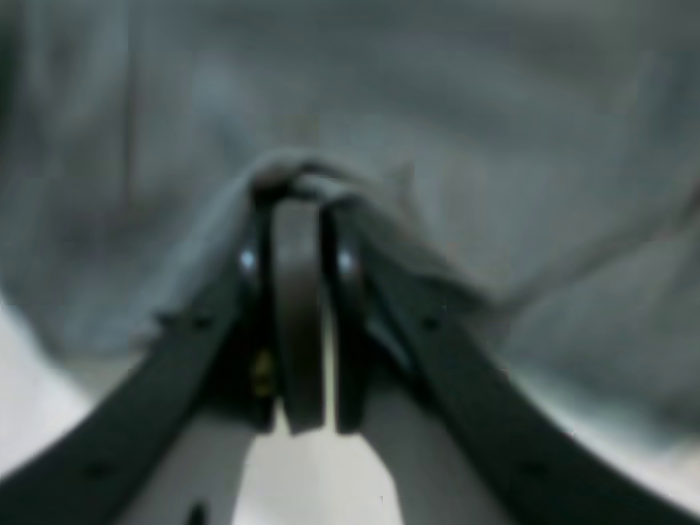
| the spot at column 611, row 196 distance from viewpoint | 7 inches. |
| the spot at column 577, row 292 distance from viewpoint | 7 inches. |
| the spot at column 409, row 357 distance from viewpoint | 3 inches. |
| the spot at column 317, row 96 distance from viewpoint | 7 inches. |
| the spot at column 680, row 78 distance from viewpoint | 8 inches. |
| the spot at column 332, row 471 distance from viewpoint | 6 inches. |
